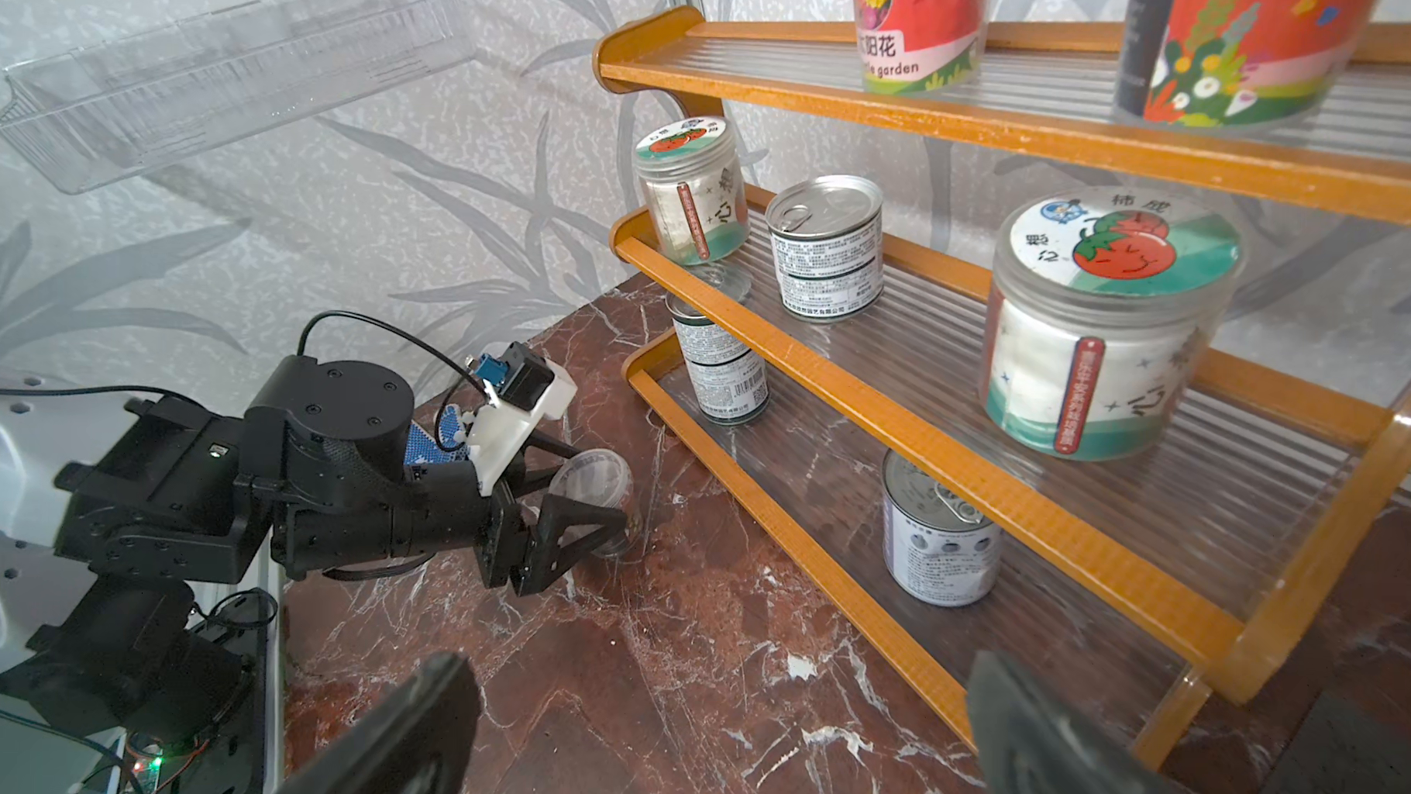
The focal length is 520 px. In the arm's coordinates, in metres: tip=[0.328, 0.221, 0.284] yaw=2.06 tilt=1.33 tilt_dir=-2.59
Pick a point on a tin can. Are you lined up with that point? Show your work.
Tin can: at (729, 370)
Going straight down, the gripper lands: below the image
Error right in the image ≈ -0.039 m
Error up in the image ≈ 0.311 m
Image right, in the arm's axes = (cos(yaw), sin(yaw)) = (cos(2.06), sin(2.06)) = (-0.470, 0.883)
Image up, in the arm's axes = (-sin(yaw), cos(yaw)) = (-0.883, -0.470)
Move = error right × image right + error up × image up = -0.039 × (-0.470, 0.883) + 0.311 × (-0.883, -0.470) = (-0.256, -0.181) m
Goal = tip + move = (0.328, 0.221) + (-0.256, -0.181) = (0.072, 0.040) m
Distance to move = √((-0.256)² + (-0.181)²) = 0.314 m
Lined up (within 0.02 m)? 0.314 ≥ 0.02, so no
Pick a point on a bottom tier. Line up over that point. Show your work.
Bottom tier: at (807, 454)
Going straight down, the gripper lands: below the image
Error right in the image ≈ 0.015 m
Error up in the image ≈ 0.272 m
Image right, in the arm's axes = (cos(yaw), sin(yaw)) = (cos(2.06), sin(2.06)) = (-0.470, 0.883)
Image up, in the arm's axes = (-sin(yaw), cos(yaw)) = (-0.883, -0.470)
Move = error right × image right + error up × image up = 0.015 × (-0.470, 0.883) + 0.272 × (-0.883, -0.470) = (-0.247, -0.115) m
Goal = tip + move = (0.328, 0.221) + (-0.247, -0.115) = (0.081, 0.106) m
Distance to move = √((-0.247)² + (-0.115)²) = 0.272 m
Lined up to begin with (within 0.02 m)? 0.272 ≥ 0.02, so no
